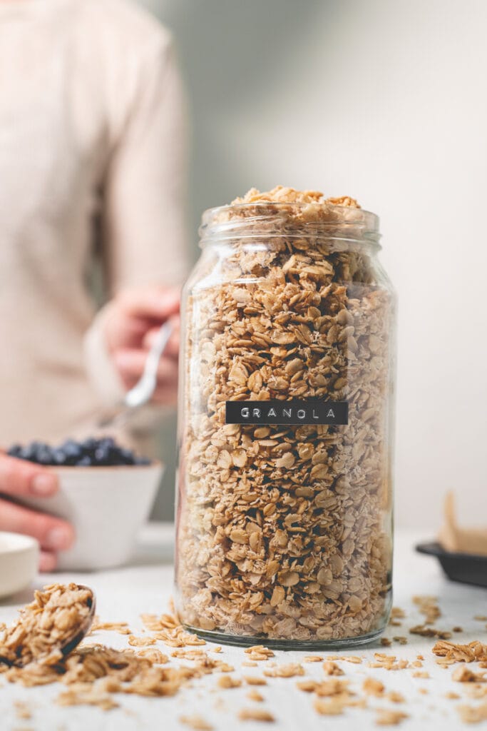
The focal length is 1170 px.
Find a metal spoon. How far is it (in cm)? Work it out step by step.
Pixel: (143, 382)
Edge pixels: (105, 428), (172, 325)
Span in the image = √((172 − 105)² + (428 − 325)²) = 123 px
Real span ≈ 8.1 cm
Depth = focal length × real span / span in the image = 1170 × 8.1 / 123 = 77.0 cm
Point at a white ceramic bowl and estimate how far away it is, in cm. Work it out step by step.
Pixel: (100, 512)
Edge pixels: (58, 554), (157, 462)
Span in the image = √((157 − 58)² + (554 − 462)²) = 135 px
Real span ≈ 7.8 cm
Depth = focal length × real span / span in the image = 1170 × 7.8 / 135 = 67.6 cm
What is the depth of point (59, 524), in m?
0.664
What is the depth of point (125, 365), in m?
0.800
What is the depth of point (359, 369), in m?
0.534
